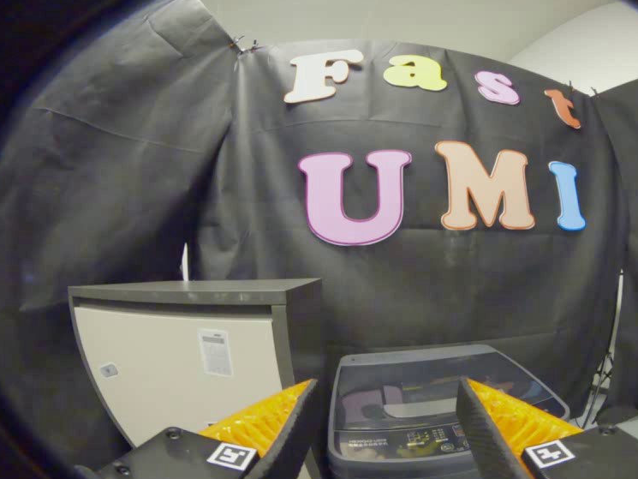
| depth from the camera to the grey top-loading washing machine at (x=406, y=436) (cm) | 27.3 |
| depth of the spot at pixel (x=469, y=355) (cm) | 47.0 |
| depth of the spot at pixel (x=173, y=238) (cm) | 67.1 |
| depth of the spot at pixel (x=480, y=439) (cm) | 6.8 |
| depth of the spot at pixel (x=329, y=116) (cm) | 78.6 |
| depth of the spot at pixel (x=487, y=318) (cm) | 65.4 |
